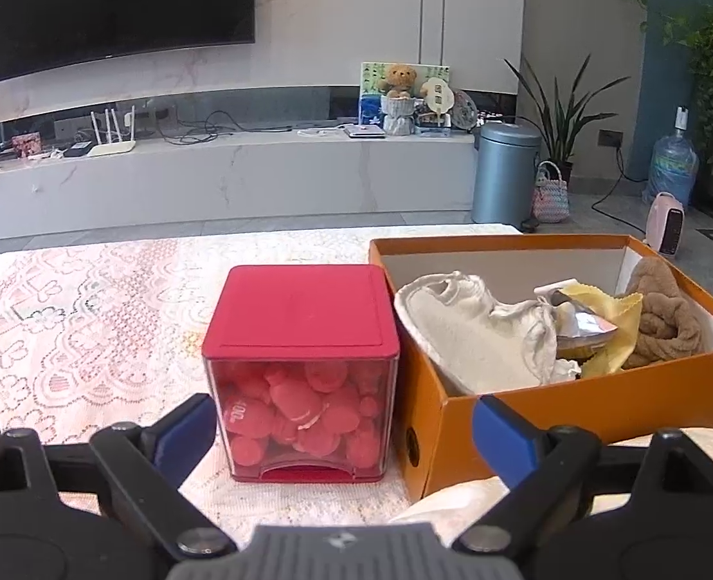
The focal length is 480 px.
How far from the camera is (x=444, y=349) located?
0.32 meters

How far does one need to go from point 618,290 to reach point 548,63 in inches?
74.45

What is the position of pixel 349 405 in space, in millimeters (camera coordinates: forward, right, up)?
(295, -4, -72)

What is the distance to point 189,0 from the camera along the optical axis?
152.5 centimetres

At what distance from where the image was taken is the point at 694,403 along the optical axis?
0.958 ft

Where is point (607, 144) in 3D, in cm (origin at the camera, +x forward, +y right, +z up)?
(218.2, 130.7, 75.0)

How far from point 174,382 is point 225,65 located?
171.8 cm

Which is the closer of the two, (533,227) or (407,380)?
(407,380)

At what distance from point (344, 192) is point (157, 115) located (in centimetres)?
86.9

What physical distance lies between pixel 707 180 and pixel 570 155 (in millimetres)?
1007

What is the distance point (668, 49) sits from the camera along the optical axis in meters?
1.91

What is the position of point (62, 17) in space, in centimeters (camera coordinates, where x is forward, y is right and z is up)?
(143.5, -117.5, 108.8)

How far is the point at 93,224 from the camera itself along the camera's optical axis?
1730mm

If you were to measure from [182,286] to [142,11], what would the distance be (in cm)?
154.9

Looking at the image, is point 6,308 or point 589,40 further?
point 589,40

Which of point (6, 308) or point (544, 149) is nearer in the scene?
point (6, 308)

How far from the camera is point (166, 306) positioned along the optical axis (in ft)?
1.72

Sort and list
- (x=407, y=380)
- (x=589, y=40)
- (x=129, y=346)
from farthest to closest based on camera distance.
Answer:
(x=589, y=40), (x=129, y=346), (x=407, y=380)

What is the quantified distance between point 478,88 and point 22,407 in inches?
81.82

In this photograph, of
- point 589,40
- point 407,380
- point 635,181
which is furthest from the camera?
point 635,181

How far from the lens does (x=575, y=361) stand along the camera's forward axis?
1.101 feet

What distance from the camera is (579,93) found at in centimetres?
201.5

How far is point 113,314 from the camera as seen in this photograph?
50.4 cm
